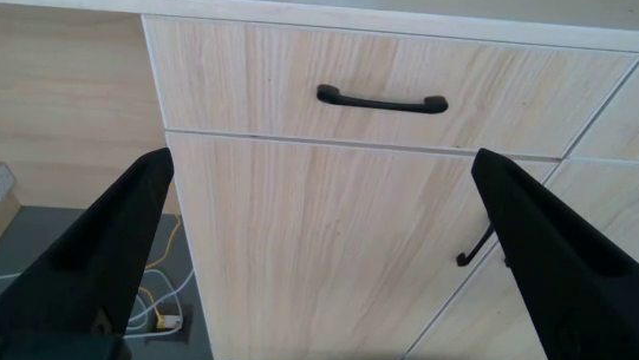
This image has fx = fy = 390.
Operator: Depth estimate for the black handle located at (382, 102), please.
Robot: Roughly 373 mm
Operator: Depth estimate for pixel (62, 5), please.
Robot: Roughly 312 mm
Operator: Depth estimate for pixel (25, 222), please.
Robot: Roughly 1199 mm
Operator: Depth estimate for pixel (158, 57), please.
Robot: Roughly 347 mm
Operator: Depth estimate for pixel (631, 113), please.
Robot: Roughly 411 mm
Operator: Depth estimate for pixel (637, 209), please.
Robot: Roughly 525 mm
